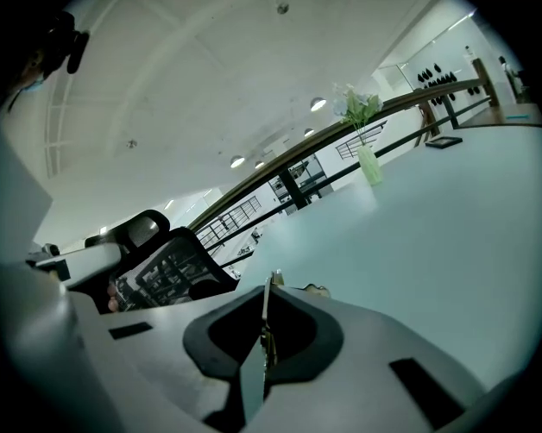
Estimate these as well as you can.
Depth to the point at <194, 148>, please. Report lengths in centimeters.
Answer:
around 296.1 centimeters
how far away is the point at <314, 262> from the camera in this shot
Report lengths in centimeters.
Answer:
around 22.6 centimeters
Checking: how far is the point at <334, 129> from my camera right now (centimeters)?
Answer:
around 51.0 centimeters
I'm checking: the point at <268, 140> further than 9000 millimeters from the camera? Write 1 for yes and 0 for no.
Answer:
0
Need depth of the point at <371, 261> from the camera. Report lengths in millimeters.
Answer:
around 151 millimeters
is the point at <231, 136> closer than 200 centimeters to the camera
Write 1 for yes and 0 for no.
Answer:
0
